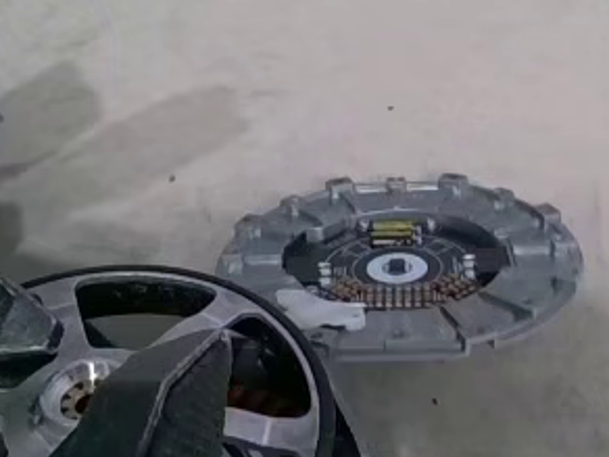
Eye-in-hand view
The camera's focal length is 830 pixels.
depth of the spot at pixel [376, 34]:
11.8 inches
depth of the spot at pixel [486, 243]:
8.2 inches
depth of the spot at pixel [503, 59]:
11.1 inches
